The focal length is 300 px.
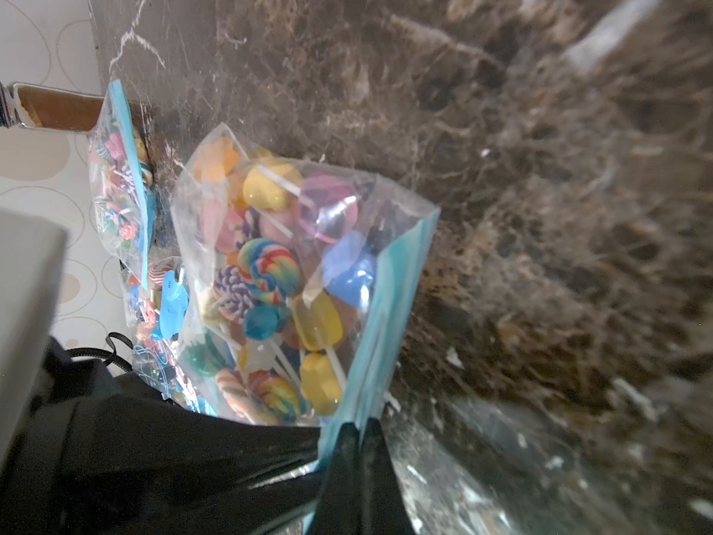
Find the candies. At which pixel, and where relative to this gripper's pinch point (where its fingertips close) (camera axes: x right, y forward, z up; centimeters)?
[267,269], offset (-3.7, 2.5, 4.9)

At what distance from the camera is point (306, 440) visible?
0.109 metres

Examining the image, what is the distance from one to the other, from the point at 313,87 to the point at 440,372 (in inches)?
4.04

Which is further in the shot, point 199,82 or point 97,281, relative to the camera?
point 97,281

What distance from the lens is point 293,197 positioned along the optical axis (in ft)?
0.358

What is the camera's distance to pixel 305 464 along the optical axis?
0.378 feet

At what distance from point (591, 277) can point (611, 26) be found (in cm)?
4.3

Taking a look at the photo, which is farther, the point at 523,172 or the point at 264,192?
the point at 264,192

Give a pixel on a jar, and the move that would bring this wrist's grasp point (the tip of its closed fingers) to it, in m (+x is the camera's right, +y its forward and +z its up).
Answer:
[44,109], offset (-0.338, 0.230, 0.210)

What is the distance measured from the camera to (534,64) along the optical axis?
0.062m

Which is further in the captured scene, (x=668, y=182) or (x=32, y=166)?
(x=32, y=166)

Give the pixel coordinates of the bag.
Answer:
(350, 199)

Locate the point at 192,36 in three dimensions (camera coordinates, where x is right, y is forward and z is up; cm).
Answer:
(-9.7, 17.7, 12.7)

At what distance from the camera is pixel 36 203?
467 mm

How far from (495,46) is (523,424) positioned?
0.278ft

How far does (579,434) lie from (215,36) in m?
0.214

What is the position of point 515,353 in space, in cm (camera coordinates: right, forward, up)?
(4.0, 7.5, -2.0)

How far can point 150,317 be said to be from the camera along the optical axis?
286mm

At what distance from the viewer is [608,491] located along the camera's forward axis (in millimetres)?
66

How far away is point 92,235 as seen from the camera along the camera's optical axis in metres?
0.527
